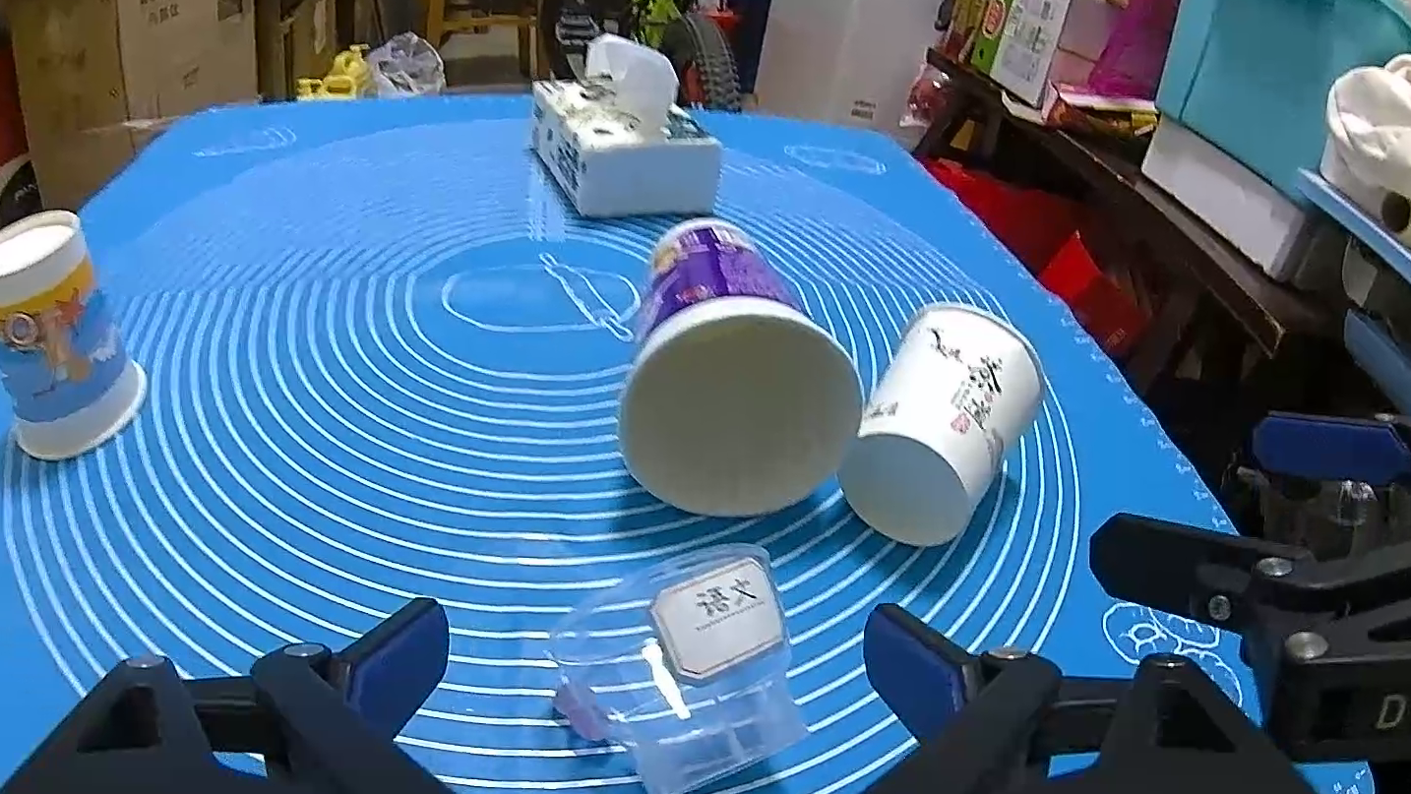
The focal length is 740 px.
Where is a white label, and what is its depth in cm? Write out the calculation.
Pixel: (716, 620)
Endpoints: (701, 575), (736, 664)
Span in the image = sqrt((736 - 701)^2 + (664 - 575)^2) = 96 px
True span ≈ 2.2 cm
Distance from the camera = focal length * true span / span in the image = 740 * 2.2 / 96 = 17.0 cm
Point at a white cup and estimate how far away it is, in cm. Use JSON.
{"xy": [956, 398], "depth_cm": 24.1}
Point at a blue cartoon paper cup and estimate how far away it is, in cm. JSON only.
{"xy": [71, 381], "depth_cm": 21.8}
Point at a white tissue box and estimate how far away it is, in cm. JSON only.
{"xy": [612, 171], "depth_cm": 40.6}
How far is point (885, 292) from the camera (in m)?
0.41
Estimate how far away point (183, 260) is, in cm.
34.6
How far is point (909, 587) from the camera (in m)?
0.25
